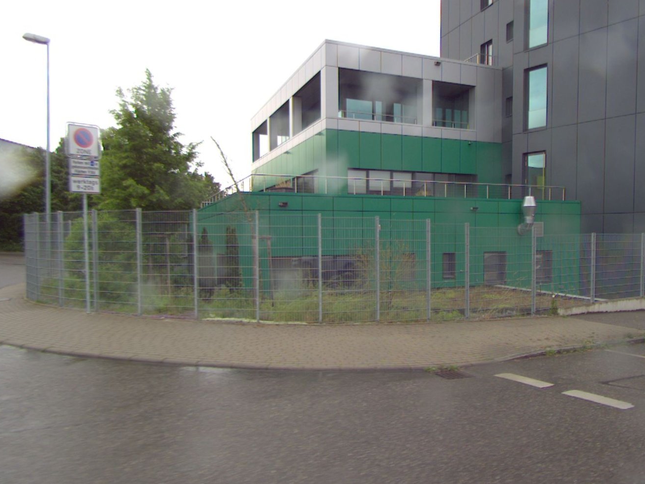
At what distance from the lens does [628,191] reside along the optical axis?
70.2 feet

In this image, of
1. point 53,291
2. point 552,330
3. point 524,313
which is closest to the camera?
point 552,330

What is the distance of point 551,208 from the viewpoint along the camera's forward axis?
22.5 meters

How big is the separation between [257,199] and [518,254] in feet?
40.2

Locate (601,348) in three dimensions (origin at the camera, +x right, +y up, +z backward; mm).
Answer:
(4952, -1814, -8359)

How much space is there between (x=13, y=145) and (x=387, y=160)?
30861 mm

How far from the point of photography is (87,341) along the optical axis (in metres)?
7.58

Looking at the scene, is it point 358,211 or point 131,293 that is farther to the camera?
point 358,211

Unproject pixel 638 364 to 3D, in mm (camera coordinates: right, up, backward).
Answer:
(5689, -2114, -8459)

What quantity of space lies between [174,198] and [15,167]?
2695 cm

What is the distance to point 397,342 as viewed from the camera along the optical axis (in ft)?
26.3

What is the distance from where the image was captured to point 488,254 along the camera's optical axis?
1115 cm

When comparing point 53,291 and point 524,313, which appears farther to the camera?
point 53,291

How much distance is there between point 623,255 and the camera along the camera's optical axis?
1392 centimetres

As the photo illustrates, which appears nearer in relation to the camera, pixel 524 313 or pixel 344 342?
pixel 344 342

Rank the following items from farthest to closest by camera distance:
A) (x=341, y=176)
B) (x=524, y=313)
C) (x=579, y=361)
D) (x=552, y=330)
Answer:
(x=341, y=176)
(x=524, y=313)
(x=552, y=330)
(x=579, y=361)

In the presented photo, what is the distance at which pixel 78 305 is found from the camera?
10556 mm

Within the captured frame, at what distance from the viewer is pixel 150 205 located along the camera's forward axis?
41.6 feet

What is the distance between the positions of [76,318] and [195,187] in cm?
509

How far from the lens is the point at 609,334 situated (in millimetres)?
9234

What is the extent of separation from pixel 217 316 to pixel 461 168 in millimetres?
20907

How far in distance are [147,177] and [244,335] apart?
6.54 m

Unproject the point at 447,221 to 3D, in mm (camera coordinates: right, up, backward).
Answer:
(5327, 853, -20424)
